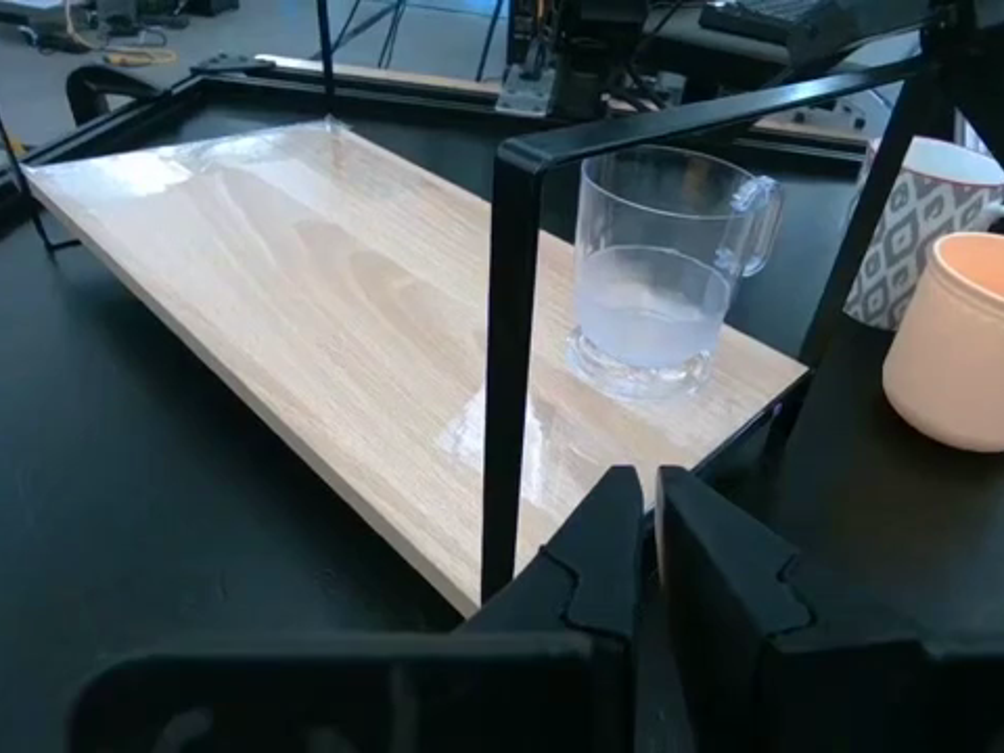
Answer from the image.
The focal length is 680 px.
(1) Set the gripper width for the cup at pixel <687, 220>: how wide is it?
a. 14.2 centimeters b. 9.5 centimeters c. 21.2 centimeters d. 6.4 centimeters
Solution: d. 6.4 centimeters
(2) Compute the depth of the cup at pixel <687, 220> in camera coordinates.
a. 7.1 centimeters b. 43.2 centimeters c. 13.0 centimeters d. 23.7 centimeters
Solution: d. 23.7 centimeters
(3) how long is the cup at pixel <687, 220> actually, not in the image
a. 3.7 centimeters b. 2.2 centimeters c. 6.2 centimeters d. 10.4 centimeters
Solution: d. 10.4 centimeters
